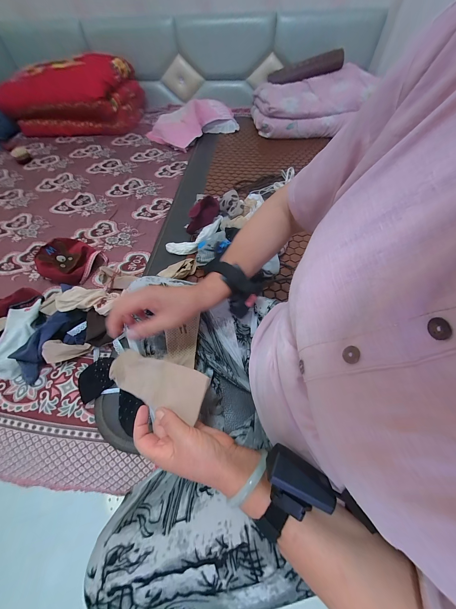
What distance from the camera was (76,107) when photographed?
44.44 inches

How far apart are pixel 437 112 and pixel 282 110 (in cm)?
124.1

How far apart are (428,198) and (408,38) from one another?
1.49 m

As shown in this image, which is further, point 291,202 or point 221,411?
point 221,411

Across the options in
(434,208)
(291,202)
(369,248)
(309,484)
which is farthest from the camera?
(291,202)

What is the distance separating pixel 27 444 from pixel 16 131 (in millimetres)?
1648

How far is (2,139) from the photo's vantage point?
114.0cm

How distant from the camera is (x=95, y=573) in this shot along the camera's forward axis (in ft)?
0.84

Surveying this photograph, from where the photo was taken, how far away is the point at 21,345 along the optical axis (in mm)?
462

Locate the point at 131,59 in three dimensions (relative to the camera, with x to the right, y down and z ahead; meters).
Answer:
(-0.647, -1.643, 1.410)

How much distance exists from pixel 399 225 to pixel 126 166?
125.2cm

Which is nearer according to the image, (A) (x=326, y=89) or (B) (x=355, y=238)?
(B) (x=355, y=238)

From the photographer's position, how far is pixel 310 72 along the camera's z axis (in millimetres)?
1155

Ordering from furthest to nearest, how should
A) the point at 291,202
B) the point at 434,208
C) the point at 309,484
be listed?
the point at 291,202
the point at 309,484
the point at 434,208

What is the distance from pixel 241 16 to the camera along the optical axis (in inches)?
51.60

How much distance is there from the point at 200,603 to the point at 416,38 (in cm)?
183.5

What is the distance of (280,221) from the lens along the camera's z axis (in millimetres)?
348

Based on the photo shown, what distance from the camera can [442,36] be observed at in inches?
5.45

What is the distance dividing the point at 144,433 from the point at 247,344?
20.5cm

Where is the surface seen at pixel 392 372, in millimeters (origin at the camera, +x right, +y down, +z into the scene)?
(102, 42, 131)

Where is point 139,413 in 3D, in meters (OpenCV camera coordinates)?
(-0.127, 0.158, 0.304)

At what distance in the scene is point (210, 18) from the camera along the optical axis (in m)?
1.18
